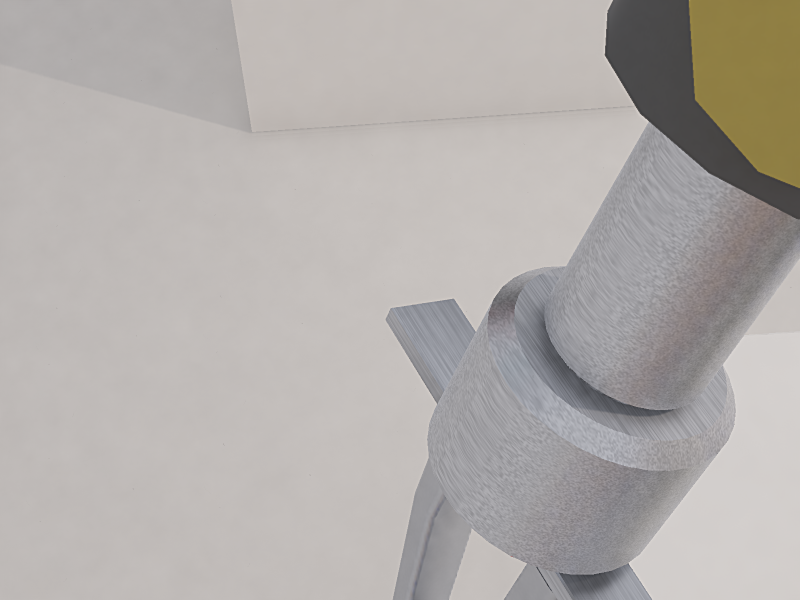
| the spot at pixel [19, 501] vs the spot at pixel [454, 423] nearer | The spot at pixel [454, 423] |
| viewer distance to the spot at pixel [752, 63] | 22 centimetres |
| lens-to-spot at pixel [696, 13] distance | 21 centimetres |
